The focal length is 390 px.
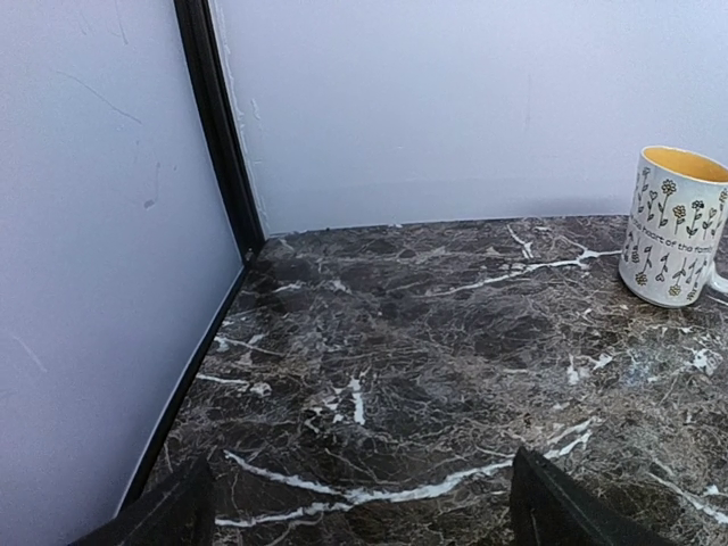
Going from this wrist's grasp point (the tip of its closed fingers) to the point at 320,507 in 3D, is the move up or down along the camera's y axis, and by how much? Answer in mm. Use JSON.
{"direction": "down", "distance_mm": 73}

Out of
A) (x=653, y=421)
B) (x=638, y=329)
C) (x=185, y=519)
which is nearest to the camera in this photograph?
(x=185, y=519)

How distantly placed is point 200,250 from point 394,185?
9.28 inches

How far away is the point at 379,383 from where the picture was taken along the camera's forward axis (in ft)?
0.847

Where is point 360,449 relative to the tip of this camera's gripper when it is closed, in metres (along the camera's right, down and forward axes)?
(0.001, 0.050, 0.124)

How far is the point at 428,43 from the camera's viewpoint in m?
0.364

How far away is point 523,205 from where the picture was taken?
0.450 meters

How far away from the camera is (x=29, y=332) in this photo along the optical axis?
18.0 cm

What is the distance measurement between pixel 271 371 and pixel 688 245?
0.337 meters

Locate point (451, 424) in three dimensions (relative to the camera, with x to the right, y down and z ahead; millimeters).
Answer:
(59, 92, 221)

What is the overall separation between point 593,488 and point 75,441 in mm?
322

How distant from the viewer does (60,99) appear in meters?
0.205

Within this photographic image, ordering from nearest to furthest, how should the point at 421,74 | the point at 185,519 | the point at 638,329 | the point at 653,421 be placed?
the point at 185,519
the point at 653,421
the point at 638,329
the point at 421,74

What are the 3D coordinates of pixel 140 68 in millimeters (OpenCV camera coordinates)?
(-202, -193, 294)

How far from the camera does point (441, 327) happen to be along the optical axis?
0.296 m

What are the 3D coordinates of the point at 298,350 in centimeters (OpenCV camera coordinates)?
(-4.3, 5.9, 29.5)

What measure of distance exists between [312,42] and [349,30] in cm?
4.4

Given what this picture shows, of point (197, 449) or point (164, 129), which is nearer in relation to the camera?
point (197, 449)

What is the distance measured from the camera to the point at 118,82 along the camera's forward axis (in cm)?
26.7

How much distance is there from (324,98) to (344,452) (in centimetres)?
36.2

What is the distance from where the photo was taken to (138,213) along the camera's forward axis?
0.301m

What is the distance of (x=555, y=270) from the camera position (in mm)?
333

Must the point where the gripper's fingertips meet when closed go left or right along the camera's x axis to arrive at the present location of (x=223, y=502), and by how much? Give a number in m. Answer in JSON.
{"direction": "left", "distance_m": 0.079}

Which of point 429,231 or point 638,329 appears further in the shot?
point 429,231

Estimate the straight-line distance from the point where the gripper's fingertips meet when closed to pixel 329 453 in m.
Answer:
0.137

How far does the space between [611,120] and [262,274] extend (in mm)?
445

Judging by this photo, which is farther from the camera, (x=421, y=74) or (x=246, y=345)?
(x=421, y=74)
